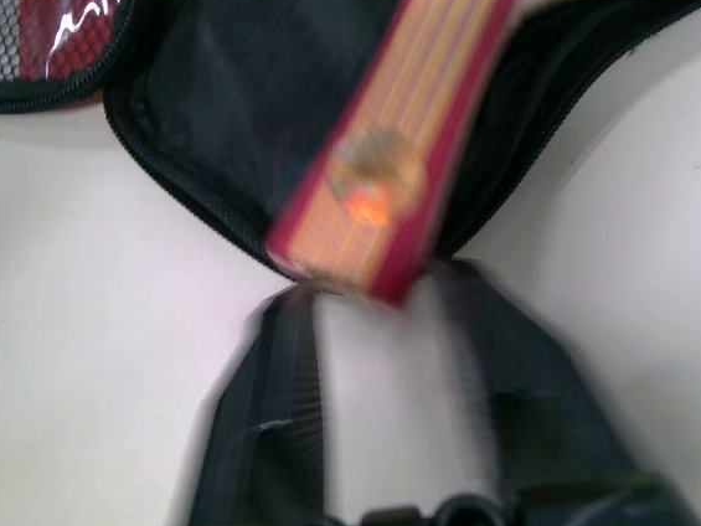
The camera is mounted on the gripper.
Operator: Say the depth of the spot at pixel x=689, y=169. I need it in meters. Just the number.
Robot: 0.119
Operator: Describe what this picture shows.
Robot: A blurry close-up shows two dark gripper fingers at the end of a red and tan striped object, over an open black zippered case on a white surface.
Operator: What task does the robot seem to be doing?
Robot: It seems to be putting a striped object into an open black zippered case or taking it out.
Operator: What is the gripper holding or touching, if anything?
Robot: A striped red and tan object
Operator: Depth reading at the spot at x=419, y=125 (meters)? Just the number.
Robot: 0.099
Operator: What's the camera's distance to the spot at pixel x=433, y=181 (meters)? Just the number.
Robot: 0.097
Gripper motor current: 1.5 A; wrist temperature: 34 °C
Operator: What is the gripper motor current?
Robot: 1.5 A
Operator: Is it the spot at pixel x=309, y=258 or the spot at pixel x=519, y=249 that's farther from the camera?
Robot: spot at pixel x=519, y=249
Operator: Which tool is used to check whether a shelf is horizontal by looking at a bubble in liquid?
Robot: A spirit level
